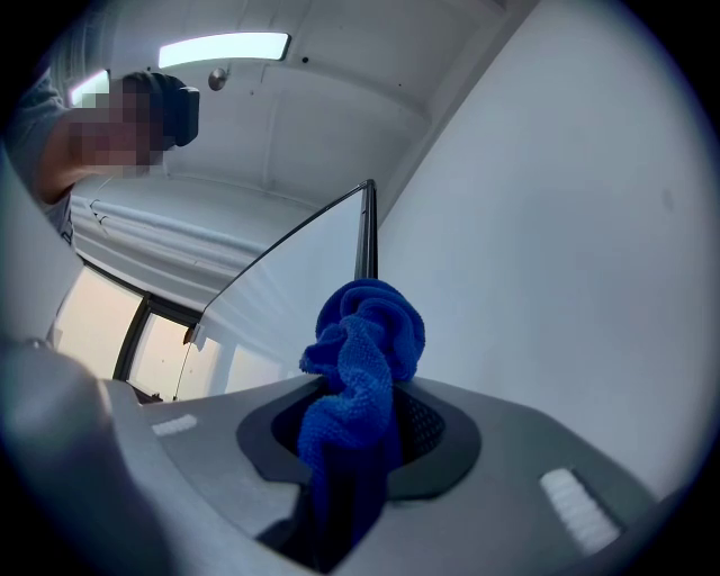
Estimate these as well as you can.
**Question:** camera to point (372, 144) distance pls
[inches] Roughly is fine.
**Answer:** 56 inches.

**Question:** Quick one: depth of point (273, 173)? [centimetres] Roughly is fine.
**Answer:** 167 centimetres.

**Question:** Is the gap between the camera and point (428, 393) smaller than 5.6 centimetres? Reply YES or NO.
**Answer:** NO.

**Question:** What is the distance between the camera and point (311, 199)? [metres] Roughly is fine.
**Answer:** 1.95 metres.

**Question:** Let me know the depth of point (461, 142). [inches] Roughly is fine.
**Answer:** 22 inches.

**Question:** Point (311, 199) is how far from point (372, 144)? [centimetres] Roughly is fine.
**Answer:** 97 centimetres.

